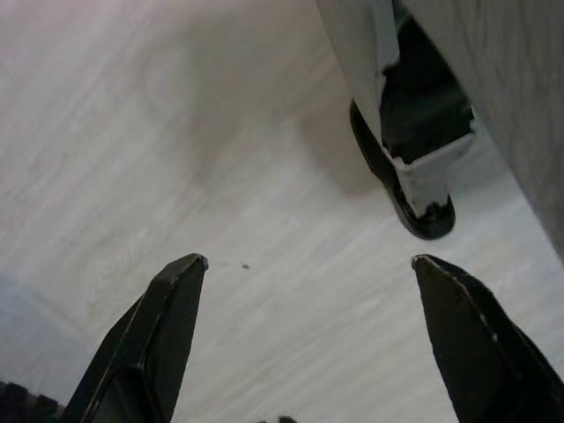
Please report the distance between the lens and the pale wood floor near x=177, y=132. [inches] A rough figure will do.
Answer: 19 inches
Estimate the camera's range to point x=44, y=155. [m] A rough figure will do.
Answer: 0.52 metres
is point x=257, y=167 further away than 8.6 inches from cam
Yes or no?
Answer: yes
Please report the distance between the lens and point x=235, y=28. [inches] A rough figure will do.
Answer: 17 inches
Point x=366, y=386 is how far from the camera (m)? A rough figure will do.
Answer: 0.59 metres
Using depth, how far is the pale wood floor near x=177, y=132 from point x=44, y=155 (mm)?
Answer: 203 millimetres
